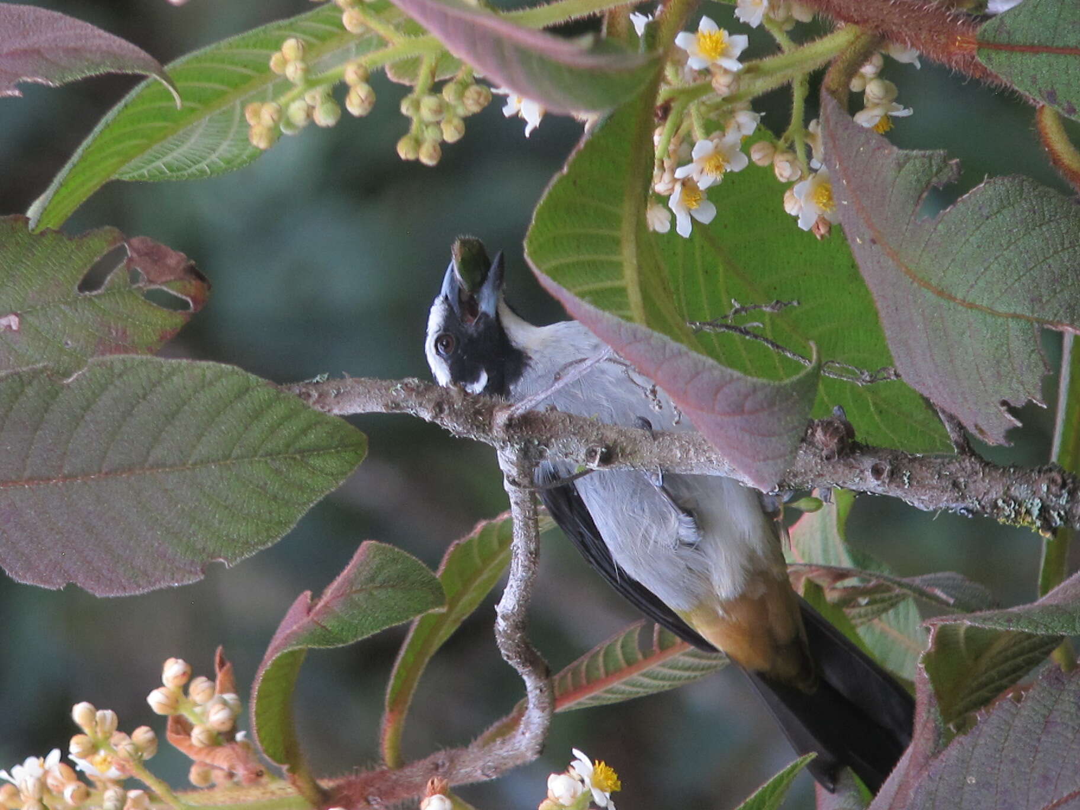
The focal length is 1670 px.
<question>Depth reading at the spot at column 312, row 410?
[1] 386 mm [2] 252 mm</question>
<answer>1</answer>
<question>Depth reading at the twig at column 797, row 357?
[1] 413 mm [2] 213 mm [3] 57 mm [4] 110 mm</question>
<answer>1</answer>
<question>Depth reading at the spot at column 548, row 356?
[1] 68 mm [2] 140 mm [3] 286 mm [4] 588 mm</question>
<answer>4</answer>
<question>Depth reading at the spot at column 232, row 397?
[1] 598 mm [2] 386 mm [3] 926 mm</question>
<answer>2</answer>
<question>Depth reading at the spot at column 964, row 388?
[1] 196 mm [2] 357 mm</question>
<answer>2</answer>
